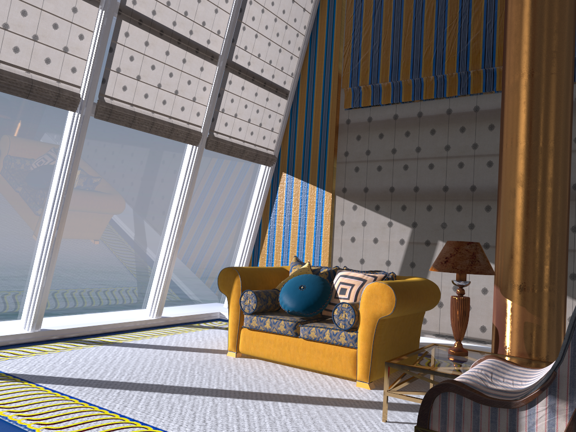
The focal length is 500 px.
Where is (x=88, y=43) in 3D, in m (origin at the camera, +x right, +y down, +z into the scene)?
(-1.89, -1.60, 4.48)

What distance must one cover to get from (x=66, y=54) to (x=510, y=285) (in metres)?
4.11

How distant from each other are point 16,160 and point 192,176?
22.0m

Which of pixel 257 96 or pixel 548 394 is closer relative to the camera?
pixel 548 394

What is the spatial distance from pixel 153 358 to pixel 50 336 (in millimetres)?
1261

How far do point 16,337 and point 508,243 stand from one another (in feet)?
14.3

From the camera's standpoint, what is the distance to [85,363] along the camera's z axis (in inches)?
158

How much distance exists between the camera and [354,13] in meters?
6.42

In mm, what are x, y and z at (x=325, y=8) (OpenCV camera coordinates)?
(371, -2906, 6820)

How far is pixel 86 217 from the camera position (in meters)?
26.4

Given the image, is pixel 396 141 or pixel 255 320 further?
pixel 396 141

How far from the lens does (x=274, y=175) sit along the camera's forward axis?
7.09 meters

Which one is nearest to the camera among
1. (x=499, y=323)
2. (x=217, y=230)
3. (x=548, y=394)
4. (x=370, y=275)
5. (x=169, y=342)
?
(x=548, y=394)

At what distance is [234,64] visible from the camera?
596 cm

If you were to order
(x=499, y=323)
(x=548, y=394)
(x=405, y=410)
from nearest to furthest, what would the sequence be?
(x=548, y=394)
(x=405, y=410)
(x=499, y=323)

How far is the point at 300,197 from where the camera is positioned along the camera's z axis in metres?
6.82

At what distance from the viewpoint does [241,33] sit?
5.91 metres

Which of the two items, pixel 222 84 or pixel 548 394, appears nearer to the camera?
pixel 548 394

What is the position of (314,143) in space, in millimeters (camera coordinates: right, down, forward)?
(216, -1058, 6754)

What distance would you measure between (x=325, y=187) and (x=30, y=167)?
22.4 metres

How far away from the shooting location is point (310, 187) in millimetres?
6736

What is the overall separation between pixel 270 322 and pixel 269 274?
0.72m

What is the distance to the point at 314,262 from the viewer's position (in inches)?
260
